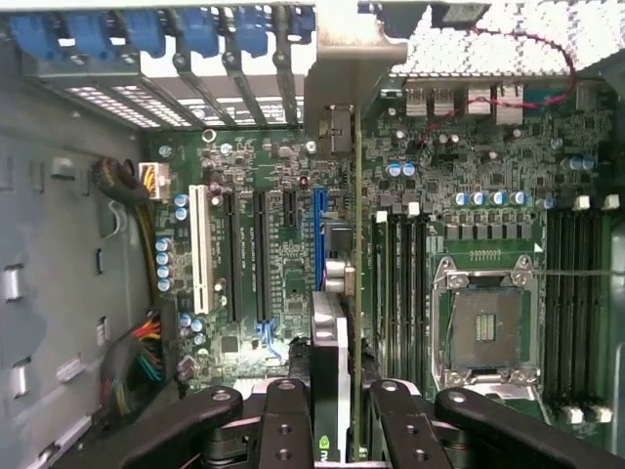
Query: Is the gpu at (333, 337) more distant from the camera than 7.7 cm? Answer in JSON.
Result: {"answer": true}
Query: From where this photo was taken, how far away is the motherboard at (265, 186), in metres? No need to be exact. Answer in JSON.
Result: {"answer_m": 0.27}
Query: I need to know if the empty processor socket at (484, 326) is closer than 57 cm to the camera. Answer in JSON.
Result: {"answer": true}
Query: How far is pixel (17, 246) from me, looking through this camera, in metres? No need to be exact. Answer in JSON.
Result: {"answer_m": 0.15}
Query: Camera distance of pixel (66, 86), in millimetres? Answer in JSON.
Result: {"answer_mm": 166}
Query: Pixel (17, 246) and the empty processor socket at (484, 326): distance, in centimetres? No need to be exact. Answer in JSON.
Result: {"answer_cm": 28}
